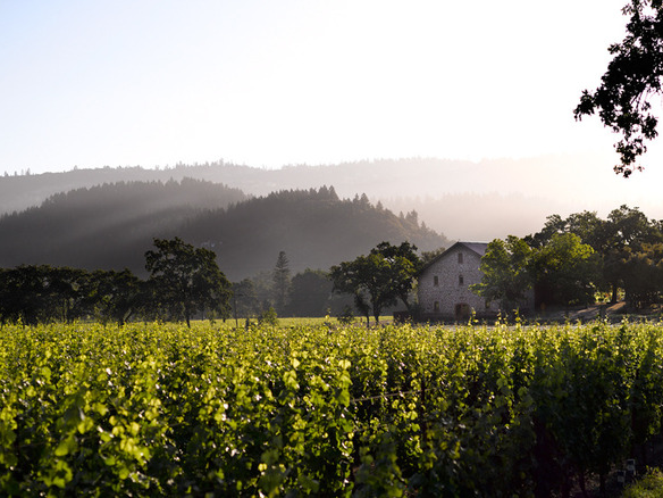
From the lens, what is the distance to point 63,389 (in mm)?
7309

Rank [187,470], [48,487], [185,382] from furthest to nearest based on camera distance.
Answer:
1. [185,382]
2. [187,470]
3. [48,487]

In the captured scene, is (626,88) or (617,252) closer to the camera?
(626,88)

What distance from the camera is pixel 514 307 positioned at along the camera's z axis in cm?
6110

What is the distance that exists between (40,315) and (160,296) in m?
14.9

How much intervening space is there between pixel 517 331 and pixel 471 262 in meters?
52.3

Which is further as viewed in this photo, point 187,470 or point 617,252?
point 617,252

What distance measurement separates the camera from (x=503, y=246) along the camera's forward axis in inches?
2382

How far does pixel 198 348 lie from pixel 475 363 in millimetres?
5386

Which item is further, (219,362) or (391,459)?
(219,362)

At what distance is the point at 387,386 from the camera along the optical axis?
11.8 metres

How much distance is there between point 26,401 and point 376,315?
59.0 meters

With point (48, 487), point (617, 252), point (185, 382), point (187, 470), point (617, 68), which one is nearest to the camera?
point (48, 487)

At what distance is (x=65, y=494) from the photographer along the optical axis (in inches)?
165

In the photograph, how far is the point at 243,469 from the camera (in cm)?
507

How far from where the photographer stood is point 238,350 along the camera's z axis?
11.1 m

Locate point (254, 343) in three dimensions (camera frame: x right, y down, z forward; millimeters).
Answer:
(-1651, 2060, 13564)

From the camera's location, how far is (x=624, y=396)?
9.70 m

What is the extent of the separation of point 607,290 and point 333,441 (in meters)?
71.8

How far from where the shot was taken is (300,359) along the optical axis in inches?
367

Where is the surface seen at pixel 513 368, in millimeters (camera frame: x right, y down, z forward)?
(3067, 2015, 10192)

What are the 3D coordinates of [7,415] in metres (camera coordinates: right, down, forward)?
(-2.06, 1.06, 4.09)

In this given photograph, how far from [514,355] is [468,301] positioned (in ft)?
183
